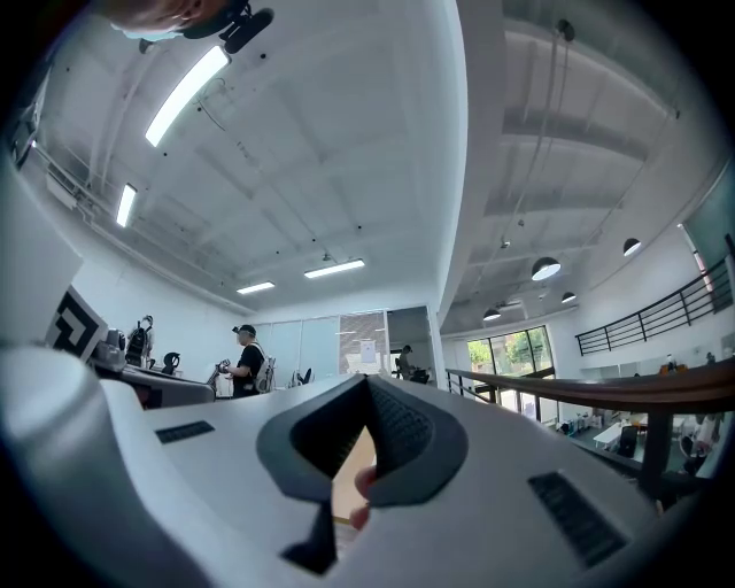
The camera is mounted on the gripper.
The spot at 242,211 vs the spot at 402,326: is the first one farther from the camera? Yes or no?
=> no
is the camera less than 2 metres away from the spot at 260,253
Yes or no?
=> no
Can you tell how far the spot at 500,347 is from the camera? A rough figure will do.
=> around 5.4 metres
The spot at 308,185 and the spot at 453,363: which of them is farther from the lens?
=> the spot at 453,363
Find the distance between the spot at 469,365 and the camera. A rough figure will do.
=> around 5.3 metres
